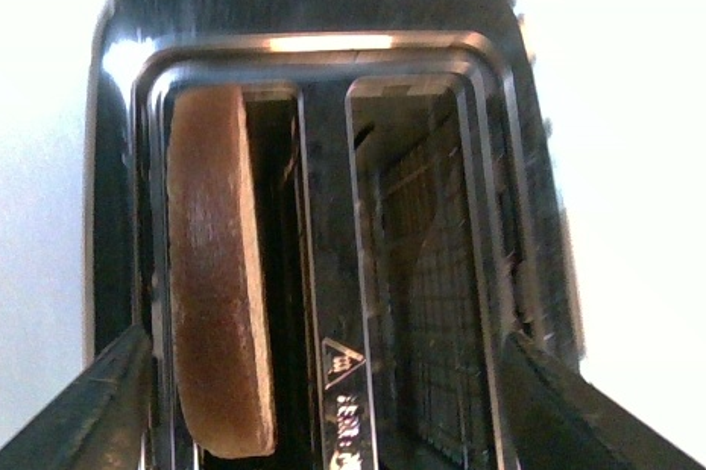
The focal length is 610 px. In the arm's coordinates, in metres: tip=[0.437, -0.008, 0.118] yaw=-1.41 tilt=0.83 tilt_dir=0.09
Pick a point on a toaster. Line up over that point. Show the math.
Toaster: pixel (328, 56)
Spot straight below the gripper: (286, 366)
Error right in the picture ≈ 0.015 m
Error up in the picture ≈ 0.099 m
Picture right, in the arm's axes = (cos(yaw), sin(yaw)) = (cos(-1.41), sin(-1.41)) = (0.160, -0.987)
Picture up, in the arm's axes = (-sin(yaw), cos(yaw)) = (0.987, 0.160)
Move = error right * picture right + error up * picture up = 0.015 * (0.160, -0.987) + 0.099 * (0.987, 0.160) = (0.100, 0.001) m
Target = tip + move = (0.437, -0.008) + (0.100, 0.001) = (0.537, -0.007) m
Length of the move = sqrt(0.100^2 + 0.001^2) = 0.100 m
Already lined up (within 0.02 m)? 0.100 >= 0.02, so no
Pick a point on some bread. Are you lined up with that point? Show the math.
Bread: pixel (217, 293)
Spot straight below the gripper: (286, 366)
Error right in the picture ≈ -0.018 m
Error up in the picture ≈ 0.016 m
Picture right, in the arm's axes = (cos(yaw), sin(yaw)) = (cos(-1.41), sin(-1.41)) = (0.160, -0.987)
Picture up, in the arm's axes = (-sin(yaw), cos(yaw)) = (0.987, 0.160)
Move = error right * picture right + error up * picture up = -0.018 * (0.160, -0.987) + 0.016 * (0.987, 0.160) = (0.013, 0.020) m
Target = tip + move = (0.437, -0.008) + (0.013, 0.020) = (0.450, 0.012) m
Length of the move = sqrt(0.013^2 + 0.020^2) = 0.024 m
Lined up (within 0.02 m)? 0.024 >= 0.02, so no
